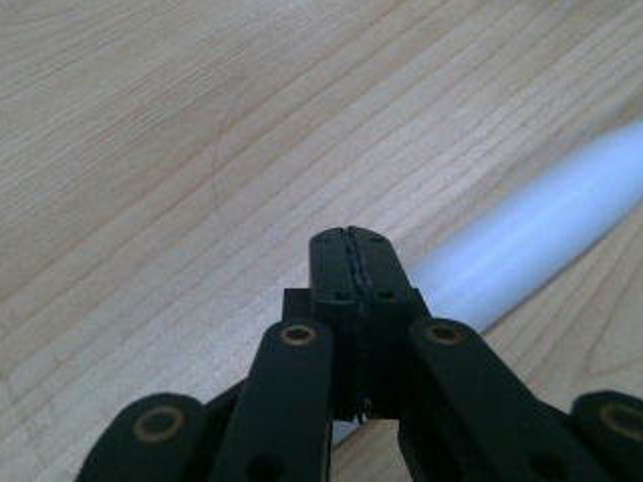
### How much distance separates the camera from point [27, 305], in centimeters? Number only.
13.7

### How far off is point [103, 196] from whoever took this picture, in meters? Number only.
0.148

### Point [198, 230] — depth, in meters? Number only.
0.143

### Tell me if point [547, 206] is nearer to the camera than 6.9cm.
No.

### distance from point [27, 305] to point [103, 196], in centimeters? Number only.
4.3

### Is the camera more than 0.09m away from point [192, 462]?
No.

